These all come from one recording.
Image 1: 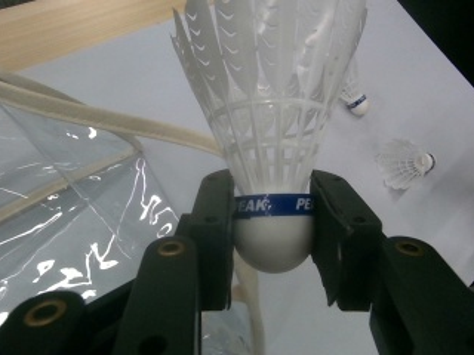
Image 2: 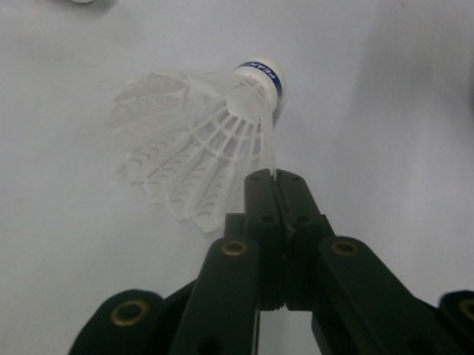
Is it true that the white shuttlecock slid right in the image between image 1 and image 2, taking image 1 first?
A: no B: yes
A

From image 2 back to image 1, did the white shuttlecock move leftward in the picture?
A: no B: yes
A

